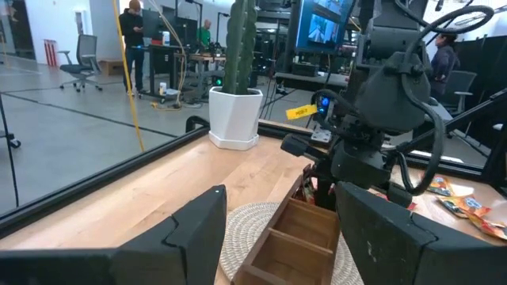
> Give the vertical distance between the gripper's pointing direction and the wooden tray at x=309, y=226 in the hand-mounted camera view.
5.8 inches down
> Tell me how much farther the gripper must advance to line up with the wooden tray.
~6.6 inches
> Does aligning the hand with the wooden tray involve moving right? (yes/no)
yes
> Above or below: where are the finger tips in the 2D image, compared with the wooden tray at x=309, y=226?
above
